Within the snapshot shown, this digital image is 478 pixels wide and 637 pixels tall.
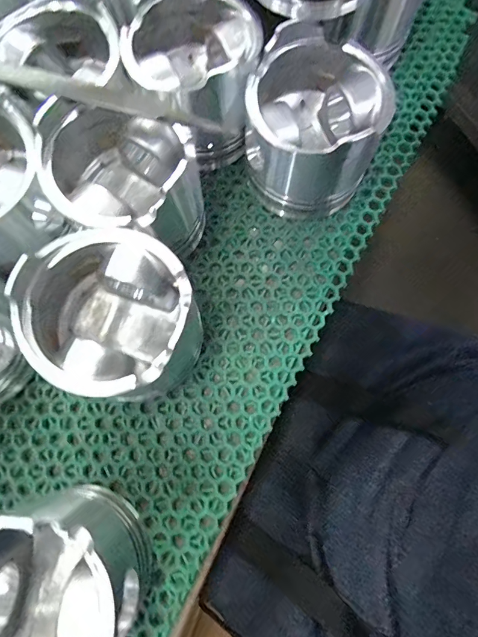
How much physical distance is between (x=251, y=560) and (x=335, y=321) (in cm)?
27.7

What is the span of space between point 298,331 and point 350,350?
0.637 ft

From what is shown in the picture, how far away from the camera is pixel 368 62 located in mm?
242

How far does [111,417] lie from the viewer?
263mm

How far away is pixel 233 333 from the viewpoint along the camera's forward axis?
27.8 centimetres

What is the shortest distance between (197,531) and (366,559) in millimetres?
154

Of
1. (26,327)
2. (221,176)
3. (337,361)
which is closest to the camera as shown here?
(26,327)

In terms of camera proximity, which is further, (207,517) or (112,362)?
(207,517)

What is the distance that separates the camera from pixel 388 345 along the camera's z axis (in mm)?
430

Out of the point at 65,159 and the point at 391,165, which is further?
the point at 391,165

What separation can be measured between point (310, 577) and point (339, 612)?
35 mm

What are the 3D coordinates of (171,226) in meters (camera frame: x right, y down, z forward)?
(-0.050, -0.069, 0.282)

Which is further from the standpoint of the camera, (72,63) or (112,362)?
(72,63)

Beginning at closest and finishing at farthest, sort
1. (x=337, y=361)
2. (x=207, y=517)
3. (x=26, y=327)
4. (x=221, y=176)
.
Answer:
(x=26, y=327), (x=207, y=517), (x=221, y=176), (x=337, y=361)

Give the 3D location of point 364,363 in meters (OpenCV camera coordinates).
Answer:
(0.143, 0.051, 0.433)

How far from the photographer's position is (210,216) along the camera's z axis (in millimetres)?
302

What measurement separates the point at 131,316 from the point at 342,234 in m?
0.170

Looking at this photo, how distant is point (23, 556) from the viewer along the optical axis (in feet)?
0.682

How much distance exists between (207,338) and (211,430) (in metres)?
0.065

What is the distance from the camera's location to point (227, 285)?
28.7 cm

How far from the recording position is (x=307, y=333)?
0.912 feet

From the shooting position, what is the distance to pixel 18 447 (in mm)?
257

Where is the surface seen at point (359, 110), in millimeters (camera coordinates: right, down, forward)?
(77, -134, 244)
